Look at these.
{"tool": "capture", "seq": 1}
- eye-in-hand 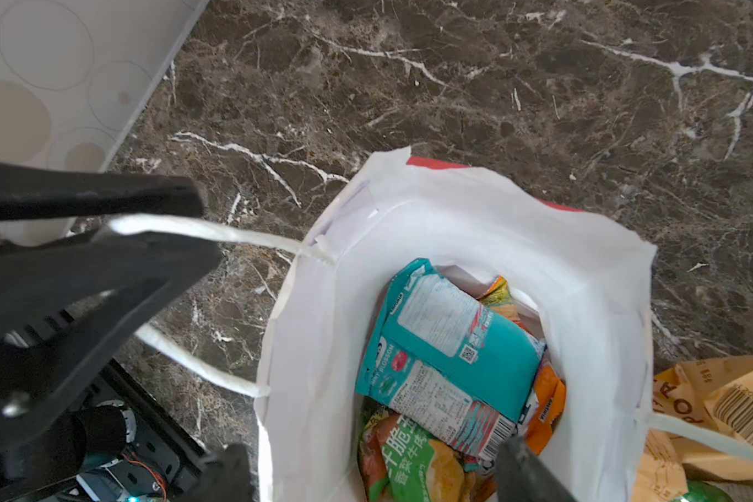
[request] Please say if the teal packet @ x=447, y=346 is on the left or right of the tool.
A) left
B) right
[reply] B
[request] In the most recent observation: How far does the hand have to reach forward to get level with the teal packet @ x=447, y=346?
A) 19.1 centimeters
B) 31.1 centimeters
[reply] A
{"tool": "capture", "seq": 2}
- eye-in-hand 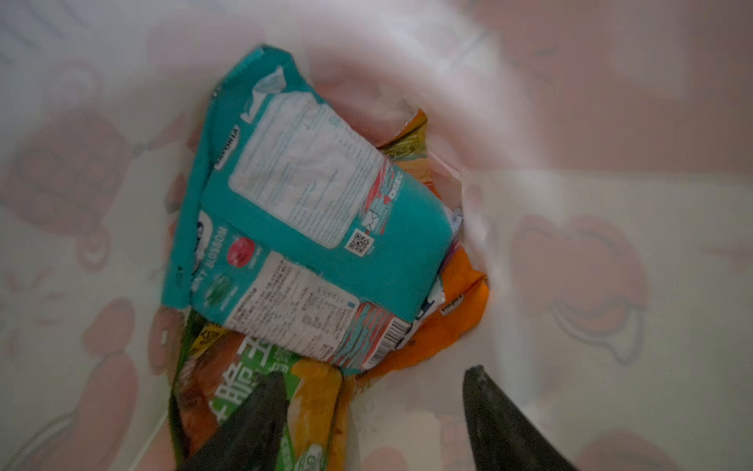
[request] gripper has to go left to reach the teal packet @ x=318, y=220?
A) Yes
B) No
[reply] A
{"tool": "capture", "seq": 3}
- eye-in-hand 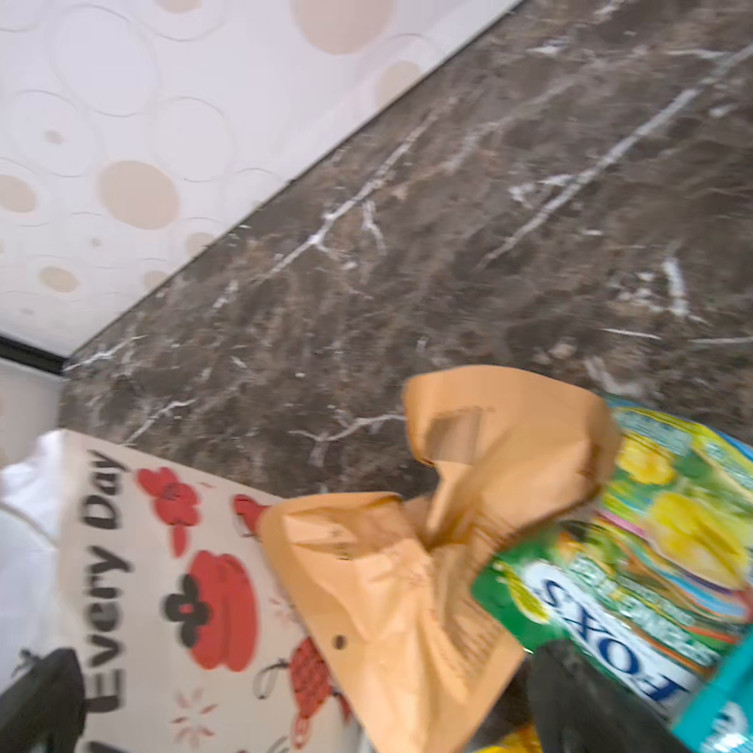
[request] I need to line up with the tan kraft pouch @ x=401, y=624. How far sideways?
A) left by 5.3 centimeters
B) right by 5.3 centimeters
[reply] B
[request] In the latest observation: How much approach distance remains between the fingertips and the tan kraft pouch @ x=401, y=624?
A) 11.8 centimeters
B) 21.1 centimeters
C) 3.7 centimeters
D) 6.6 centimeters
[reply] A
